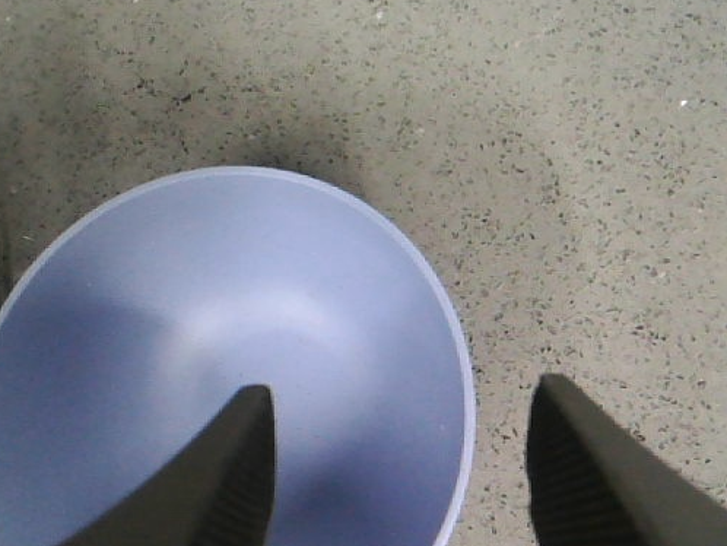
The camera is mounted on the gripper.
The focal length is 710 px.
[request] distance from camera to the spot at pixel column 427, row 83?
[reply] I'd estimate 31.1 cm.
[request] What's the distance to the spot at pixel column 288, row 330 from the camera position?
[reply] Around 28.5 cm.
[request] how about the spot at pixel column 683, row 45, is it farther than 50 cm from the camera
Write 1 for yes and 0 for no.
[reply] 0
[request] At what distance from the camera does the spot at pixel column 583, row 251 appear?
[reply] The spot at pixel column 583, row 251 sits about 28.5 cm away.
